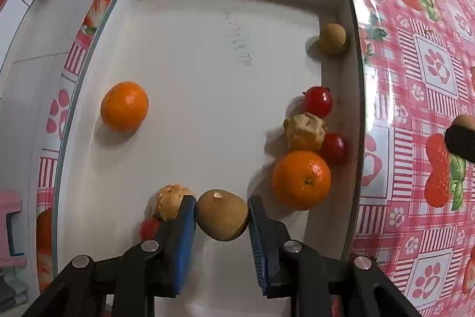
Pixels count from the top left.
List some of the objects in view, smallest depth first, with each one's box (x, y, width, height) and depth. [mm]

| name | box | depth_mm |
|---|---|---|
| red cherry tomato | [140, 218, 19, 23] | 143 |
| red cherry tomato | [320, 133, 27, 31] | 150 |
| red cherry tomato | [303, 86, 30, 32] | 151 |

